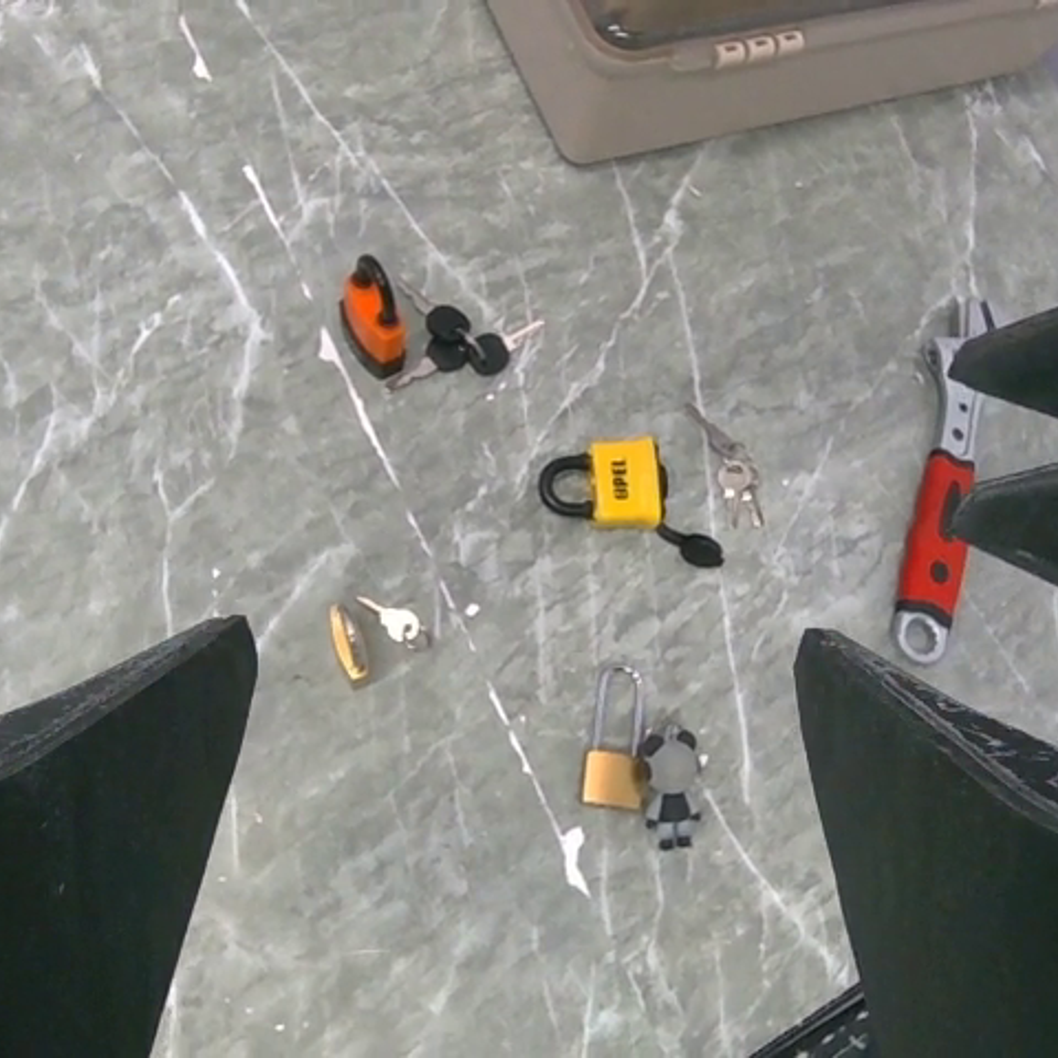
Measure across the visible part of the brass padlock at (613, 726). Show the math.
Physical size ≈ 7.2 cm
Edges: (613, 666), (613, 807)
Size in the image = 807 - 666 = 141 px
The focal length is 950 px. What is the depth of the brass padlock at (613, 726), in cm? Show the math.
Depth = focal length · physical size / size in the image = 950 · 7.2 / 141 = 48.5 cm
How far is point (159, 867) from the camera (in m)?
0.116
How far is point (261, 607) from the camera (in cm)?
46.7
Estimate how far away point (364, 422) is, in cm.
50.9
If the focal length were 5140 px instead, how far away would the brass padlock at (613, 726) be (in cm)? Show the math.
Depth = focal length · physical size / size in the image = 5140 · 7.2 / 141 = 262.5 cm
